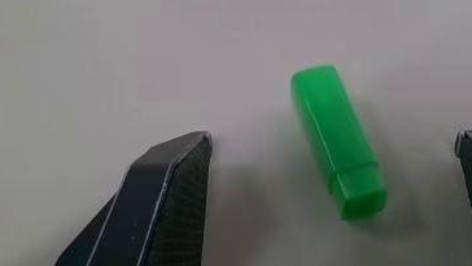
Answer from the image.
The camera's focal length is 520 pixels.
What's the depth of the cap in this frame? Answer in mm. Digits only.
98
Grasp planning: width of the cap? Answer in mm. Digits only.
10
how long is the cap
Answer in mm. Digits only.
33
